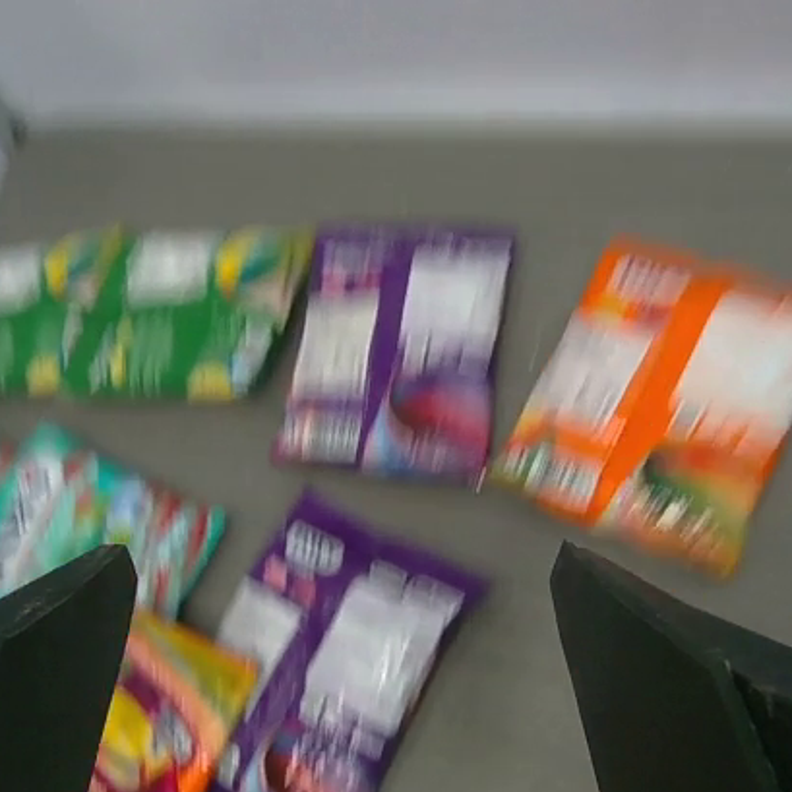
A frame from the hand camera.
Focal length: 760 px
Q: Taking the top-left corner as the origin, which would have the minimum y pixel coordinate, the purple packet at column 347, row 610 or the green packet at column 188, row 320? Format: JSON
A: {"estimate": "the green packet"}
Q: Suppose the image were accidentally flipped horizontally. Would the orange packet at column 647, row 436 then show up to the left or right of the purple packet at column 347, row 610? Format: JSON
A: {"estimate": "left"}
Q: In a copy of this image mirrored top-to-bottom, is the orange packet at column 647, row 436 to the right or left of the green packet at column 188, row 320? Format: JSON
A: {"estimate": "right"}
